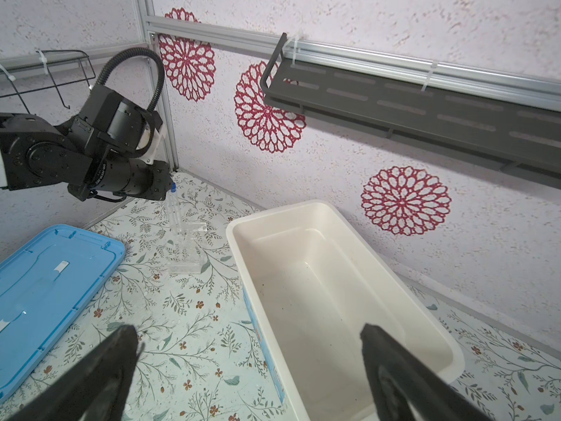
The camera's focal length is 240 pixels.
Question: In which lateral direction, left or right, does the smooth white tub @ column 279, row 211 sit relative to the gripper?
[A] right
[B] left
Answer: A

Question: What forward distance along the gripper's pointing direction separates the fingertips from the smooth white tub?
[A] 36 centimeters
[B] 71 centimeters
Answer: A

